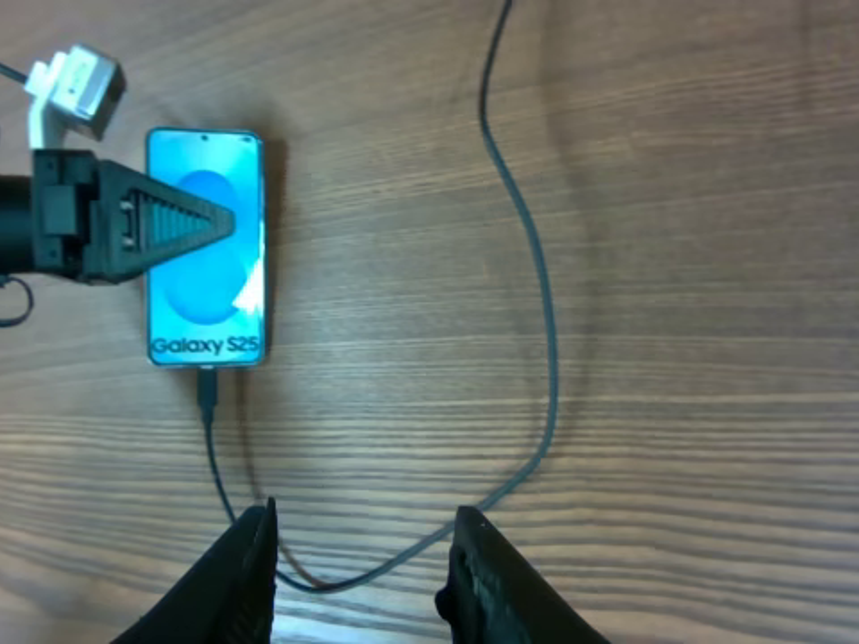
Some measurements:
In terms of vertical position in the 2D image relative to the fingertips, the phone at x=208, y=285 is further up.
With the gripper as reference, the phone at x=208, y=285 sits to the left.
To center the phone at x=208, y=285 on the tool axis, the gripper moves 3.8 inches left and 2.3 inches down.
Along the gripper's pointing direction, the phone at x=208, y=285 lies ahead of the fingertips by 10.3 inches.
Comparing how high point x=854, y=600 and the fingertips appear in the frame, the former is lower.
